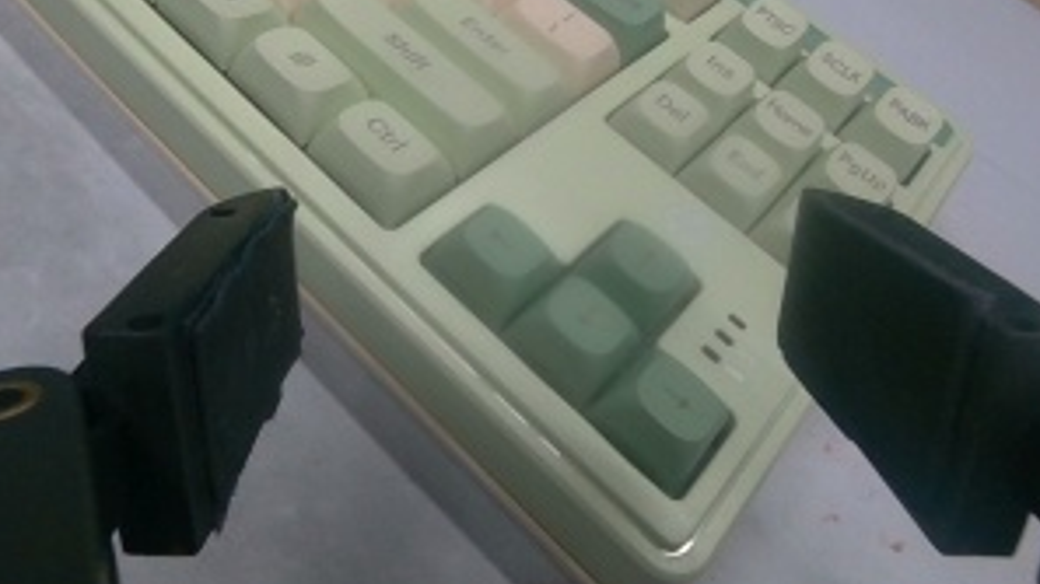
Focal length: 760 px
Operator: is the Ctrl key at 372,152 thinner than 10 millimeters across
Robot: nope
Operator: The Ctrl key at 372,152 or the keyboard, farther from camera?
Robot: Farther: the keyboard
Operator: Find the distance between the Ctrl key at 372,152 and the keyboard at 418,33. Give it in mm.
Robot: Somewhere around 39 millimeters.
